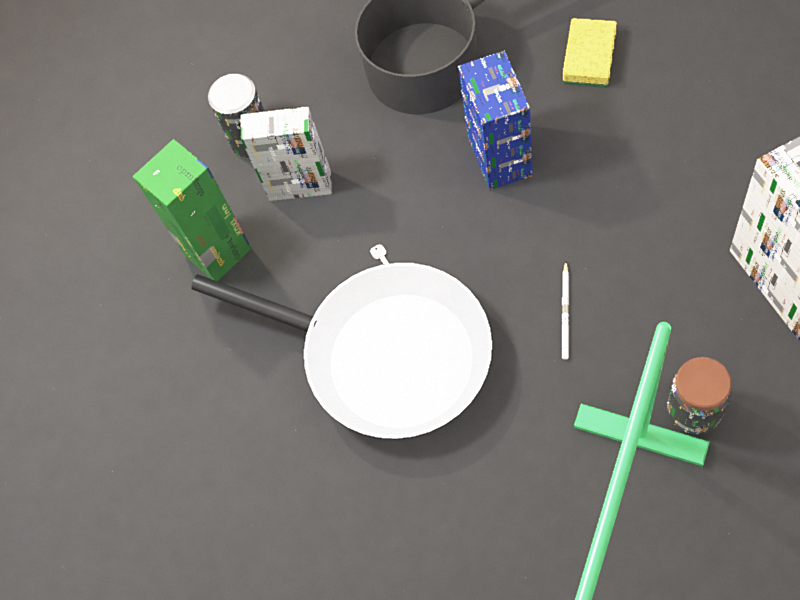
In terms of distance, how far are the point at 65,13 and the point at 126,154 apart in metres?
0.31

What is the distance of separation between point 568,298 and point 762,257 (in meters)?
0.25

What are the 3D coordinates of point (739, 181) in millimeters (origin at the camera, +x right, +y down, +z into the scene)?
(458, -160, 1493)

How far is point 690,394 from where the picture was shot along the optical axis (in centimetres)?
127.5

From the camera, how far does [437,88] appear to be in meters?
1.55

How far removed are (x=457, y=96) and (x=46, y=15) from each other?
0.70 meters

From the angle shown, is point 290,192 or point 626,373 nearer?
point 626,373

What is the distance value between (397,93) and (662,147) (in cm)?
37.7

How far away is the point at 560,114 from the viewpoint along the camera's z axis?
1.57m

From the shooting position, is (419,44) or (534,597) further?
(419,44)

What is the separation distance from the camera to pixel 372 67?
1.54m

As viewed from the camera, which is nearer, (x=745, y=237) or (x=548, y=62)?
(x=745, y=237)

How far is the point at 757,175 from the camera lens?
1270 mm

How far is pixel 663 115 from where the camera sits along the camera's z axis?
5.093 ft

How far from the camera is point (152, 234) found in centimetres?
157.8

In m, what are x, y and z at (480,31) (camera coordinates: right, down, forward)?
(0.120, -0.402, 1.655)

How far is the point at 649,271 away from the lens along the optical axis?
1.45 meters
